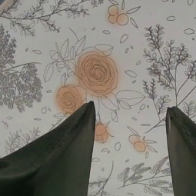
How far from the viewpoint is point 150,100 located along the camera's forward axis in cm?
23.5

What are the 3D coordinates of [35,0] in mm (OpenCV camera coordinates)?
(-51, -80, 249)

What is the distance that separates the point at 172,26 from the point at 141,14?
2.4 cm

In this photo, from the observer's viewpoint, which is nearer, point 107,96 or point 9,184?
point 9,184

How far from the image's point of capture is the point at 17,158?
0.087 metres

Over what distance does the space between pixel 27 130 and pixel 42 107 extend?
3.8 cm

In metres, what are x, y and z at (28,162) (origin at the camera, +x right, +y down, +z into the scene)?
(-0.018, 0.016, 0.082)

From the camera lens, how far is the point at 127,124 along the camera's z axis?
0.255 meters

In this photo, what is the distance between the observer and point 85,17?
9.16 inches

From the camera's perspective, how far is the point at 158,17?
0.205 m

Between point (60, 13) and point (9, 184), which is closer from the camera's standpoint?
point (9, 184)

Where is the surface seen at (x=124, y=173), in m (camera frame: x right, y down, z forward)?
(0.024, 0.068, 0.279)

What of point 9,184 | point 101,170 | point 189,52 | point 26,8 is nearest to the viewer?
point 9,184

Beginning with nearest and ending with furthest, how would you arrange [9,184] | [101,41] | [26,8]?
[9,184] → [101,41] → [26,8]

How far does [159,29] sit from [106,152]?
0.125m

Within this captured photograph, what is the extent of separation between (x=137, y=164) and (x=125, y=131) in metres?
0.033

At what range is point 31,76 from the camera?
28.5 cm

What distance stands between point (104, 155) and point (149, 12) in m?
0.138

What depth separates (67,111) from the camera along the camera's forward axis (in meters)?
0.281

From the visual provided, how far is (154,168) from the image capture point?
0.854ft

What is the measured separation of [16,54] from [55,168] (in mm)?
221

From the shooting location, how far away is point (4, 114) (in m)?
0.324

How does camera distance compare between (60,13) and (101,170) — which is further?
(101,170)
